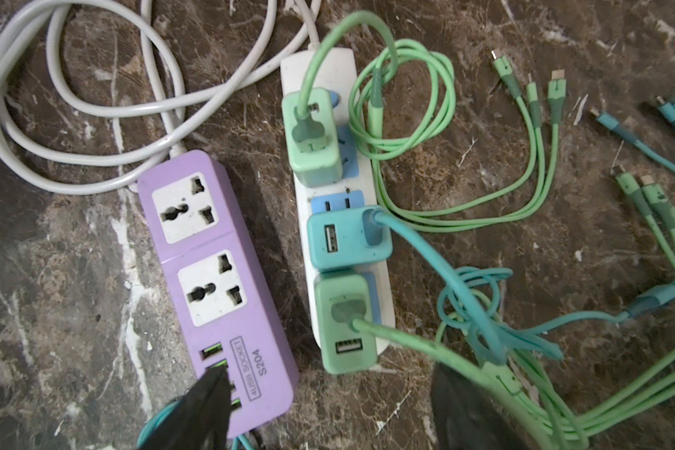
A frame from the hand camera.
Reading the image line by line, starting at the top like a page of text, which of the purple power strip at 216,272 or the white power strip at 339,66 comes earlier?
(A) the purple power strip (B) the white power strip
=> B
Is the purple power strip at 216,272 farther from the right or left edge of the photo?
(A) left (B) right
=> B
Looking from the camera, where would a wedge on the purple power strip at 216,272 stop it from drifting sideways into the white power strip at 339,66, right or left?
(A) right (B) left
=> A
